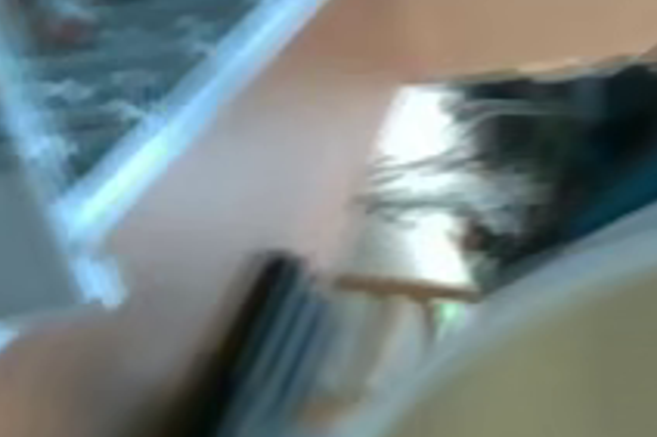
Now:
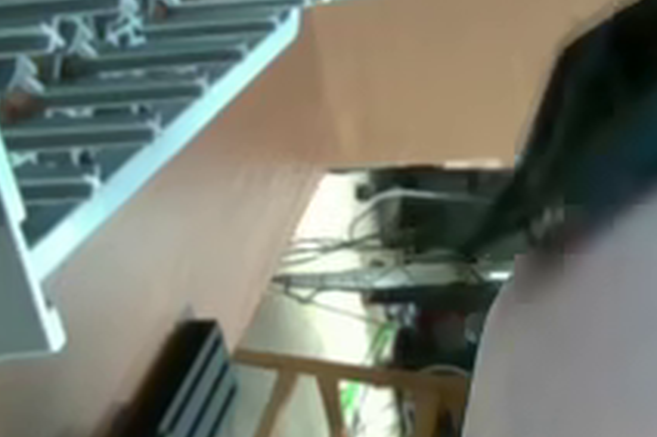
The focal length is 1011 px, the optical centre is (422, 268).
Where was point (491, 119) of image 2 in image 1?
[589, 22]
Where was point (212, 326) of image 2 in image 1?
[294, 259]
